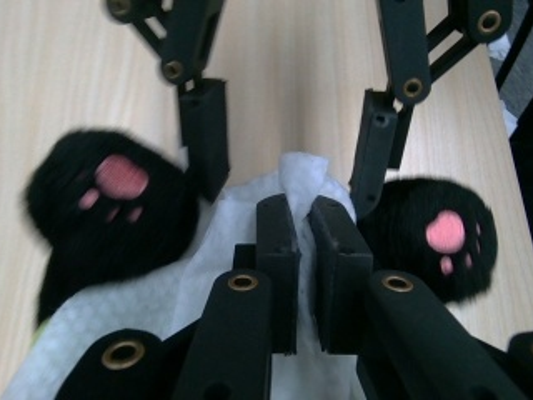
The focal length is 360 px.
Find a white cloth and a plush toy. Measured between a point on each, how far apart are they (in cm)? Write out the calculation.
White cloth: at (109, 309), depth: about 8.3 cm
Plush toy: at (427, 229), depth: about 11.3 cm
Difference in the image plane: about 8.8 cm
Depth difference = 11.3 - 8.3 = 3.0 cm
Total distance = sqrt(difference in the image plane^2 + depth difference^2) = sqrt(8.8^2 + 3.0^2) = 9.3 cm
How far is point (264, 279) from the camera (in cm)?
7.0
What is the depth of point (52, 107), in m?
0.264
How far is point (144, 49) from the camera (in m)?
0.273
